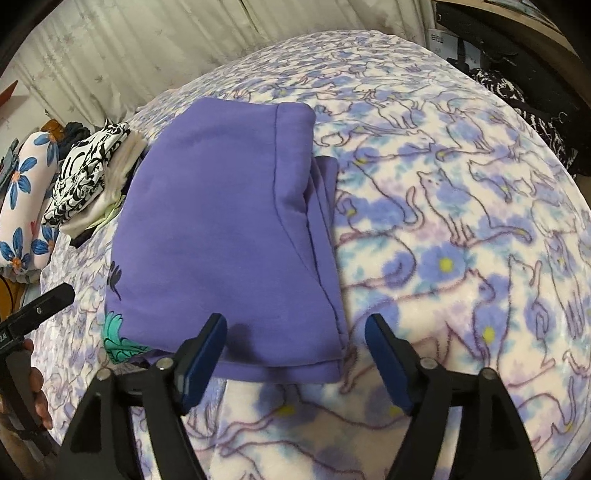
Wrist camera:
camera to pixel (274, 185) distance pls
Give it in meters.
The camera is 0.188 m from pixel (274, 185).

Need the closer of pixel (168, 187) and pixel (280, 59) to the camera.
It's pixel (168, 187).

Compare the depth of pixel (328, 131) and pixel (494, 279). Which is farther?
That would be pixel (328, 131).

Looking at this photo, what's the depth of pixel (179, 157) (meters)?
Close to 0.201 m.

